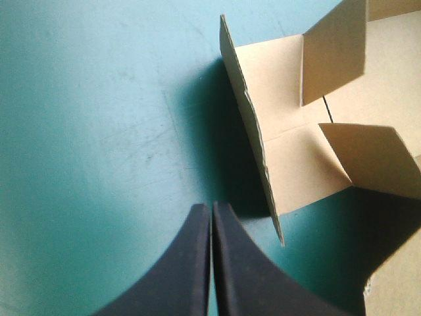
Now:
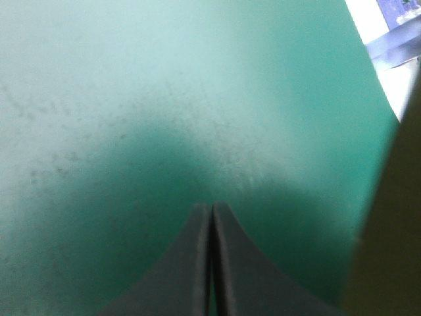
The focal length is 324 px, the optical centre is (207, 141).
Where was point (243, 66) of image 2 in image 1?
out of view
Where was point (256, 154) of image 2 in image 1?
out of view
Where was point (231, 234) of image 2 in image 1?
on the gripper
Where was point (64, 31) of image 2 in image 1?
out of view
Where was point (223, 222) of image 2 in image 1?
on the gripper
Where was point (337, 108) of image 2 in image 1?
out of view
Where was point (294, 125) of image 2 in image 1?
out of view
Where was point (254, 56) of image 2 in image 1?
out of view
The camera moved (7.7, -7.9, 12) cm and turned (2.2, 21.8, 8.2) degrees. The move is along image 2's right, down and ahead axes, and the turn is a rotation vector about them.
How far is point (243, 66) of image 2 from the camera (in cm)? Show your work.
Same point in image 1: out of view, so can't triangulate
Estimated depth ≈ 44.8 cm
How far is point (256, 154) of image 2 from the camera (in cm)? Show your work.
Same point in image 1: out of view, so can't triangulate
Estimated depth ≈ 41.6 cm
